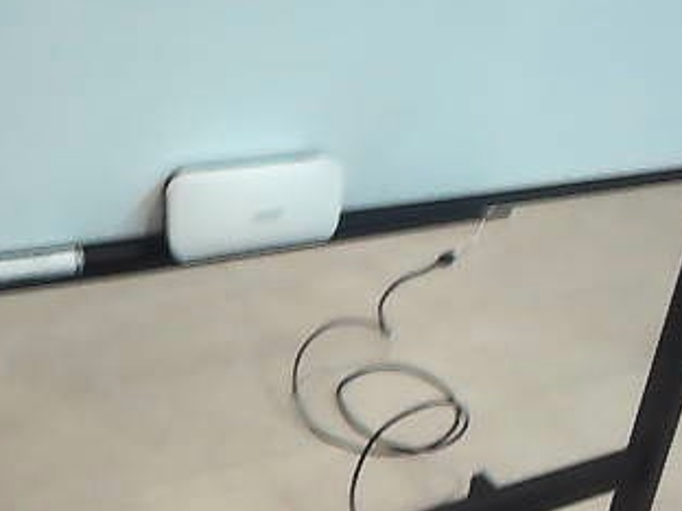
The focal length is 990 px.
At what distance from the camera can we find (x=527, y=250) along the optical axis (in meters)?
2.384

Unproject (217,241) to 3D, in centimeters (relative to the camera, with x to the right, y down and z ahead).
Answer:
(-8.5, -1.0, 67.8)

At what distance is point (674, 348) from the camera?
3.475ft

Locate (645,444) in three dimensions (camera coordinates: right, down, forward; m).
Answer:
(0.341, 0.212, 1.111)

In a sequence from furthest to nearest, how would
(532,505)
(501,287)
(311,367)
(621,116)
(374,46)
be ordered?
1. (501,287)
2. (311,367)
3. (532,505)
4. (621,116)
5. (374,46)

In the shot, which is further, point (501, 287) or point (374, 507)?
point (501, 287)

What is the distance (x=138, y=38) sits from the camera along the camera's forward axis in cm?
62.3

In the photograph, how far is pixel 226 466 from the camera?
5.099 ft

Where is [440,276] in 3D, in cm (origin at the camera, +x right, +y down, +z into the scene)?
(22.3, 4.7, 222.7)

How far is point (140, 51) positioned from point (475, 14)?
0.254m

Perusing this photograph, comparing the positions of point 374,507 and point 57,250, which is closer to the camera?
point 57,250

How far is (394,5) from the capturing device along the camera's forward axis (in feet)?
2.302

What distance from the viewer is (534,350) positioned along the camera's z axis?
196.3 centimetres

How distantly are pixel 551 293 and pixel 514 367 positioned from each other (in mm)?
347

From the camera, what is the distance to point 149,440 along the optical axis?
5.260 ft

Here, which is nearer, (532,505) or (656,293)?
(532,505)

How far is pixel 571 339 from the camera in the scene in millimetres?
2011

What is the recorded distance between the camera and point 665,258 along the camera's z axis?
2402mm

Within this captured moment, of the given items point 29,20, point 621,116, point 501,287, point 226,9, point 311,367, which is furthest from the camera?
point 501,287

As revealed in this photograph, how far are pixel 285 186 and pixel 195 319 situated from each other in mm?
1311

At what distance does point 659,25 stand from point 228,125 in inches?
15.07

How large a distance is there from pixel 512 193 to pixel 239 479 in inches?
33.81

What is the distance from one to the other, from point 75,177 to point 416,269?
5.405 ft
